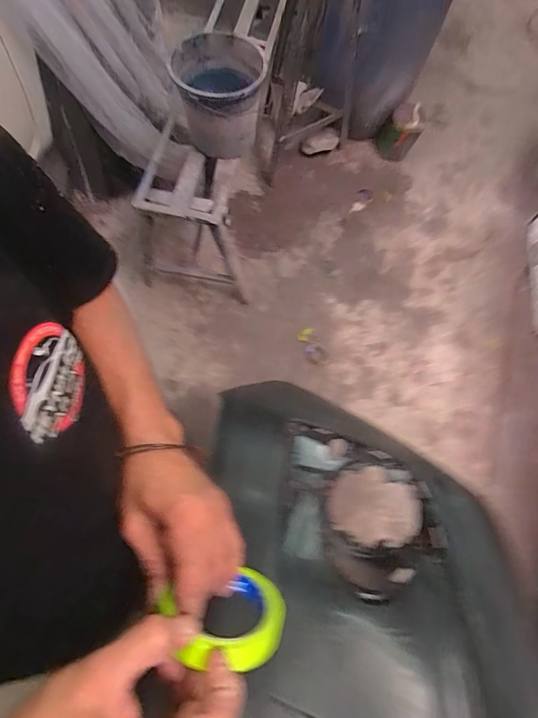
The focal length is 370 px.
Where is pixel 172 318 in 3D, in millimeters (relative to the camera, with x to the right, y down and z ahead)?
(-383, -161, 1477)

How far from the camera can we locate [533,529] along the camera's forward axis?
141.8 centimetres

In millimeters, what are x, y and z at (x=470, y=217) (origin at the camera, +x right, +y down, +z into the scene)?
(906, -637, 1671)

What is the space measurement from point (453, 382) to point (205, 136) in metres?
1.23

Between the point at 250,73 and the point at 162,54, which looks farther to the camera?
the point at 162,54

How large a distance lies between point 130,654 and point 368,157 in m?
1.92

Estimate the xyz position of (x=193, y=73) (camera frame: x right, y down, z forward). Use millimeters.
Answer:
(-209, -787, 1025)

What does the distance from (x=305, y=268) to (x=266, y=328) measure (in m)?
0.33

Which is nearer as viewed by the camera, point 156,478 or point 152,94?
point 156,478

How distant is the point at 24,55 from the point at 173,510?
3.569ft

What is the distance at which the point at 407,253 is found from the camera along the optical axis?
5.403 ft

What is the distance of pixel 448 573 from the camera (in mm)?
464

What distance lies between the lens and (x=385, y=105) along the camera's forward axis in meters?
1.57

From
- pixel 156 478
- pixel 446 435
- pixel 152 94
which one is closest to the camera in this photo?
pixel 156 478

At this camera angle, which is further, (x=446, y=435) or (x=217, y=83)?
(x=446, y=435)

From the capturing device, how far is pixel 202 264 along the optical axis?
1.55m

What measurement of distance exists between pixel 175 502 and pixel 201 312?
50.16 inches

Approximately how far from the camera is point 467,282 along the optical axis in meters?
1.58

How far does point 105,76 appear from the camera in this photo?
0.99 meters

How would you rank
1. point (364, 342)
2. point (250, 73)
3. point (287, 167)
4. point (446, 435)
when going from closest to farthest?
1. point (250, 73)
2. point (446, 435)
3. point (364, 342)
4. point (287, 167)

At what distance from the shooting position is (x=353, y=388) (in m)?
1.47

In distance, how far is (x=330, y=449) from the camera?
2.050ft

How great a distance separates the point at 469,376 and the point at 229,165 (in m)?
1.29
